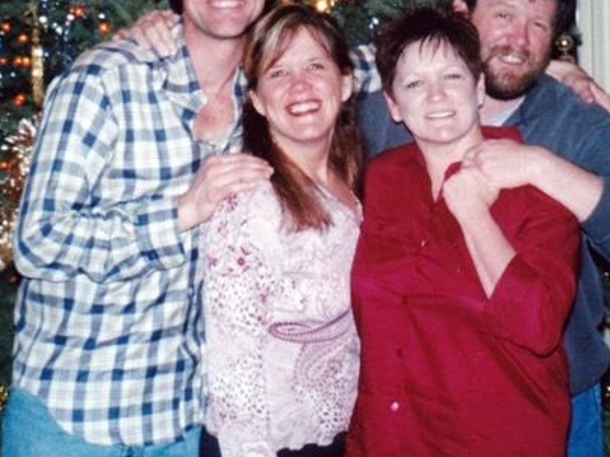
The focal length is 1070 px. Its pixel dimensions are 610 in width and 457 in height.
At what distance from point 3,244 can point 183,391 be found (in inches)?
54.3

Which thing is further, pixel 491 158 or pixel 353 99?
pixel 353 99

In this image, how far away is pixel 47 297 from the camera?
200 centimetres

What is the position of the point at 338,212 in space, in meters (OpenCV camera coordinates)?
(0.06, -0.03, 1.86)

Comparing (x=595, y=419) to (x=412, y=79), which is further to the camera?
(x=595, y=419)

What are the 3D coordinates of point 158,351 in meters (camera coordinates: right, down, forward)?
(-0.27, 0.23, 2.01)

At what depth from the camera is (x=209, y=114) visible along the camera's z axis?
82.1 inches

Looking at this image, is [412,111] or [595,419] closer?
[412,111]

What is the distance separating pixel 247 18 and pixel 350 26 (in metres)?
1.08

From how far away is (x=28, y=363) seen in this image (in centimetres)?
202

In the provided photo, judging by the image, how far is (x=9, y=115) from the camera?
10.5 ft

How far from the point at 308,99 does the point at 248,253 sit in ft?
1.03

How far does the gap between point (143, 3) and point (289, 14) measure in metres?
1.25

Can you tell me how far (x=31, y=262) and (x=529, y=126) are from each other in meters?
1.00

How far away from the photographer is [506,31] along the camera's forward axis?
2.12m

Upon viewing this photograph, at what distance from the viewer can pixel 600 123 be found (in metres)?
2.12

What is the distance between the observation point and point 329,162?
197 centimetres

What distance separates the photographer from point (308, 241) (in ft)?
5.88

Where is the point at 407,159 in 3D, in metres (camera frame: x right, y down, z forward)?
(0.18, -0.12, 1.87)

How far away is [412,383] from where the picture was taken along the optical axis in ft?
5.57

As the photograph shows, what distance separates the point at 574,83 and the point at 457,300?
811 mm
